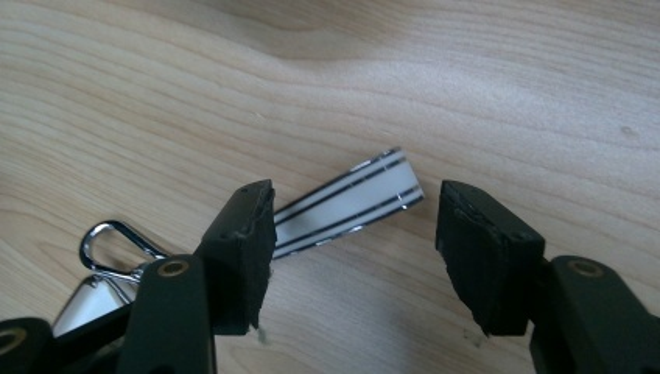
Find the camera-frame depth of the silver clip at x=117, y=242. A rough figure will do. 15 centimeters.
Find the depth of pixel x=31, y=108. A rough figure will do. 15 centimeters.
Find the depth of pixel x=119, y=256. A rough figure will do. 15 centimeters.
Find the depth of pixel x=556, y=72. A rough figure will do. 10 centimeters.
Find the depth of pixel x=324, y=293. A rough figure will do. 13 centimeters.
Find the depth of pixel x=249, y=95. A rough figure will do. 13 centimeters.
